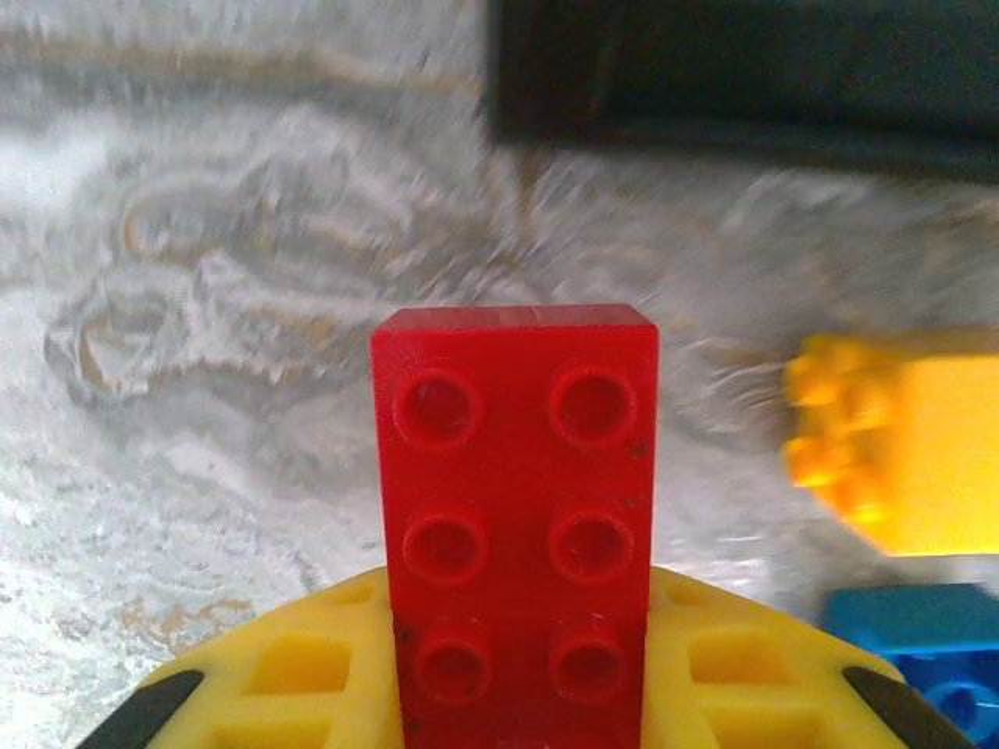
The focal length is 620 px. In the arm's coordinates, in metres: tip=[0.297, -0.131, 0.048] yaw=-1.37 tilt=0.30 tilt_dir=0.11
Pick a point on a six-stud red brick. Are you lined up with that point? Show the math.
Six-stud red brick: pixel (514, 468)
Spot straight below the gripper: (515, 605)
Gap right in the image ≈ -0.001 m
Gap up in the image ≈ 0.027 m
Image right, in the arm's axes = (cos(yaw), sin(yaw)) = (cos(-1.37), sin(-1.37)) = (0.199, -0.980)
Image up, in the arm's axes = (-sin(yaw), cos(yaw)) = (0.980, 0.199)
Move = gap right × image right + gap up × image up = -0.001 × (0.199, -0.980) + 0.027 × (0.980, 0.199) = (0.026, 0.006) m
New position = tip + move = (0.297, -0.131) + (0.026, 0.006) = (0.323, -0.125) m
Length of the move = √(0.026² + 0.006²) = 0.027 m
Lined up (within 0.02 m)? 0.027 ≥ 0.02, so no
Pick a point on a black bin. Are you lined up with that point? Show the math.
Black bin: pixel (751, 78)
Spot straight below the gripper: (515, 605)
Gap right in the image ≈ 0.045 m
Gap up in the image ≈ 0.084 m
Image right, in the arm's axes = (cos(yaw), sin(yaw)) = (cos(-1.37), sin(-1.37)) = (0.199, -0.980)
Image up, in the arm's axes = (-sin(yaw), cos(yaw)) = (0.980, 0.199)
Move = gap right × image right + gap up × image up = 0.045 × (0.199, -0.980) + 0.084 × (0.980, 0.199) = (0.091, -0.027) m
New position = tip + move = (0.297, -0.131) + (0.091, -0.027) = (0.388, -0.158) m
Length of the move = √(0.091² + (-0.027)²) = 0.095 m
Lined up (within 0.02 m)? 0.095 ≥ 0.02, so no
